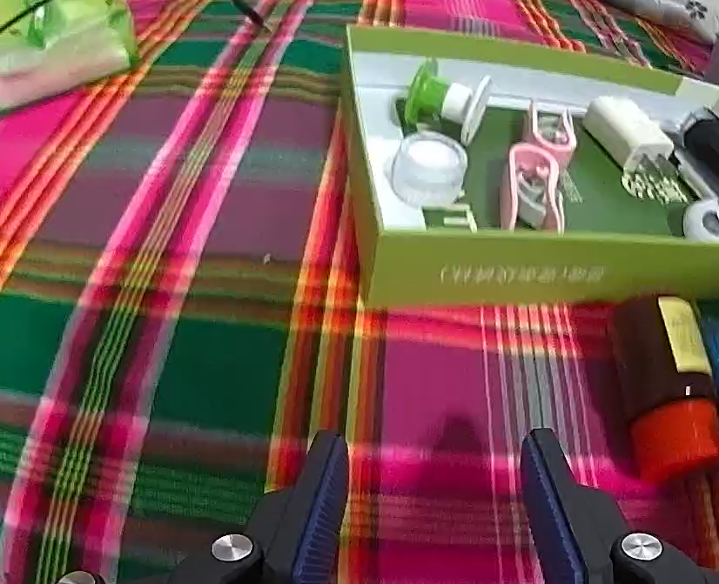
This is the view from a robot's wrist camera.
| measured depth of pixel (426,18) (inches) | 13.1 |
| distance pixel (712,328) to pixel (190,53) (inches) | 11.6 |
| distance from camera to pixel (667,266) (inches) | 6.7 |
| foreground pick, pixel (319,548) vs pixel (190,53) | pixel (319,548) |
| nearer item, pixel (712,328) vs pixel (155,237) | pixel (712,328) |
